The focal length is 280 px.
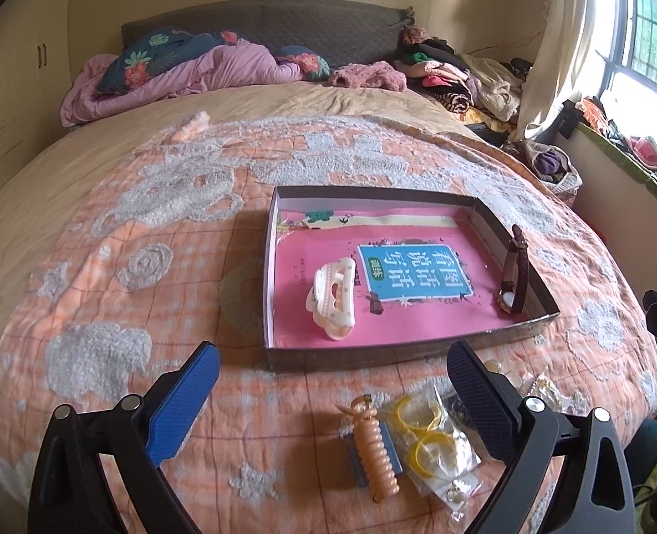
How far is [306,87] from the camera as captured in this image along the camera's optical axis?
3.678ft

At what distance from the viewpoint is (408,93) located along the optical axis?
1.223m

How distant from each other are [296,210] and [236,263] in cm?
11.5

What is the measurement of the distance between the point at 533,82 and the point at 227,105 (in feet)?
5.846

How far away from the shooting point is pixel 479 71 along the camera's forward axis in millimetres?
1296

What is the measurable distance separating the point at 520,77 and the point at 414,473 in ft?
7.477

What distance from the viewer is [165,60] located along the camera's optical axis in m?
0.894

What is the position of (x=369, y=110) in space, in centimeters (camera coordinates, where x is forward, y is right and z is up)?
(85.9, 14.0, 53.9)

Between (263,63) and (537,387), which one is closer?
(537,387)

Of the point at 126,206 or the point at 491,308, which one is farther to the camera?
the point at 126,206

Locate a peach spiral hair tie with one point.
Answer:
[377,452]

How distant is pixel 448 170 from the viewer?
53.8 cm

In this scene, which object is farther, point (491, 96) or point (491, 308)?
point (491, 96)

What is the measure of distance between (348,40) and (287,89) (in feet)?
2.918

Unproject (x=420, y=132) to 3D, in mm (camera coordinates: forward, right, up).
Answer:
(673, 250, 366)

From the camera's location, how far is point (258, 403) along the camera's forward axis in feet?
0.628

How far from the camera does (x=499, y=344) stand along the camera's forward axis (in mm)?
240

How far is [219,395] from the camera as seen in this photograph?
7.44 inches
